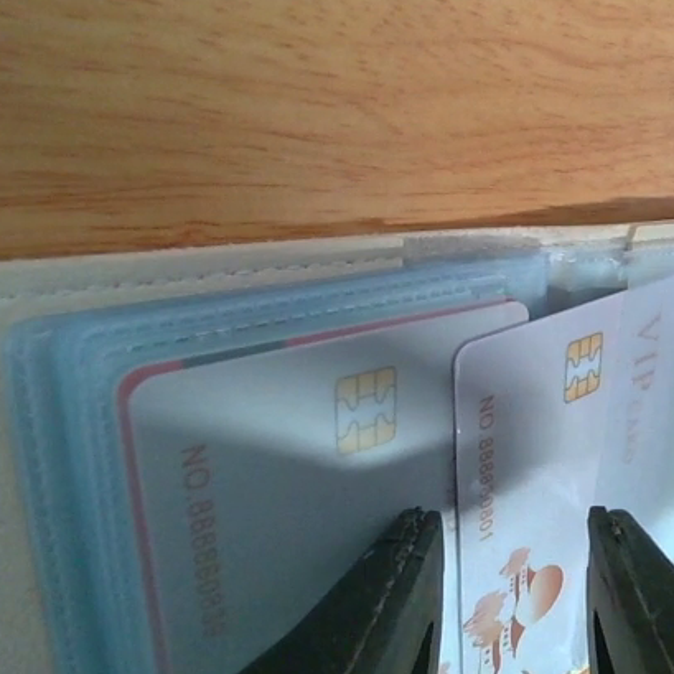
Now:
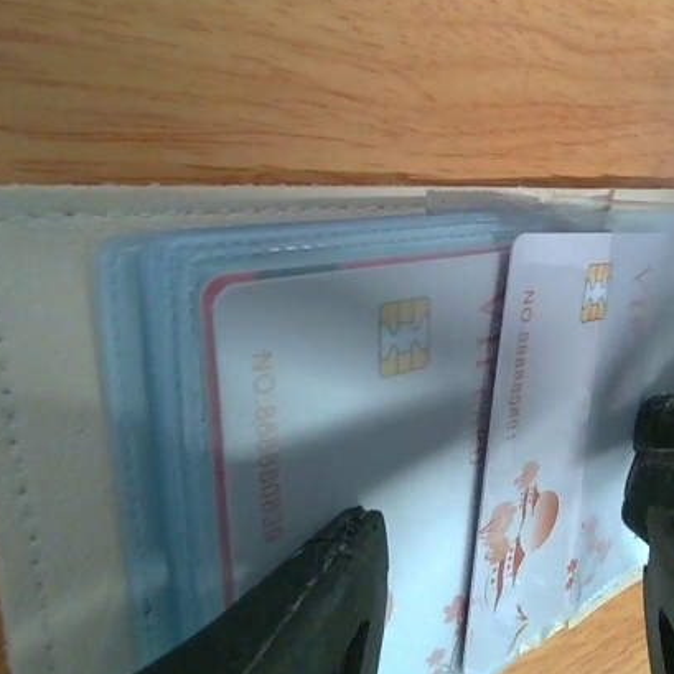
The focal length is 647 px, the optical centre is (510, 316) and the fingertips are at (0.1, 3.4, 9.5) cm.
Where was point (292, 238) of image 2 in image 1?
[233, 313]
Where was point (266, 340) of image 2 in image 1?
[197, 432]
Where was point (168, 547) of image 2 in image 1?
[99, 645]
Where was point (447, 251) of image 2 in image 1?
[417, 313]
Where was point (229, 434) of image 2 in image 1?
[158, 534]
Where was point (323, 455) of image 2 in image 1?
[271, 545]
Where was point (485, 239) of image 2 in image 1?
[463, 296]
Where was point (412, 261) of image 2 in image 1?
[374, 328]
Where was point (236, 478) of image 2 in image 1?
[168, 578]
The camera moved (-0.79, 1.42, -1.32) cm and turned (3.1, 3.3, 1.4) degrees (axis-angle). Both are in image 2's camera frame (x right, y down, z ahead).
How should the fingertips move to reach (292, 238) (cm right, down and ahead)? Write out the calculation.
Match in image 1: (233, 313)
Lens distortion: small
Without the rotation = (233, 313) rotated by (-3.1, -3.3, -1.4) degrees = (188, 356)
Shift in y = 356 − 238 = 118 px
Pixels from centre = 356 − 316 = 40 px
Depth = (focal length × move down − pixels from centre × move ahead) ÷ shift = (647 × 1.42 − 40 × (-1.32)) ÷ 118 = (918.74 − (-52.8)) ÷ 118 = 971.54 ÷ 118 = 8.2 cm
Right of the camera = (x − centre x) × depth ÷ focal length = (292 − 510) × 8.2 ÷ 647 = -2.8 cm
Down from the camera = (y − centre y) × depth ÷ focal length = (238 − 316) × 8.2 ÷ 647 = -1.0 cm
From the fingertips = (right, down, depth) − fingertips = (-2.8, -1.0, 8.2) − (0.1, 3.4, 9.5) = (-2.9, -4.4, -1.3) cm
Between the fingers? no
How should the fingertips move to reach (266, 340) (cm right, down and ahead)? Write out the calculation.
Match in image 1: (197, 432)
Lens distortion: small
Without the rotation = (197, 432) rotated by (-3.1, -3.3, -1.4) degrees = (149, 481)
Shift in y = 481 − 340 = 141 px
Pixels from centre = 481 − 316 = 165 px
Depth = (focal length × move down − pixels from centre × move ahead) ÷ shift = (647 × 1.42 − 165 × (-1.32)) ÷ 141 = (918.74 − (-217.8)) ÷ 141 = 1136.54 ÷ 141 = 8.1 cm
Right of the camera = (x − centre x) × depth ÷ focal length = (266 − 510) × 8.1 ÷ 647 = -3.1 cm
Down from the camera = (y − centre y) × depth ÷ focal length = (340 − 316) × 8.1 ÷ 647 = 0.3 cm
From the fingertips = (right, down, depth) − fingertips = (-3.1, 0.3, 8.1) − (0.1, 3.4, 9.5) = (-3.2, -3.1, -1.4) cm
Between the fingers? no
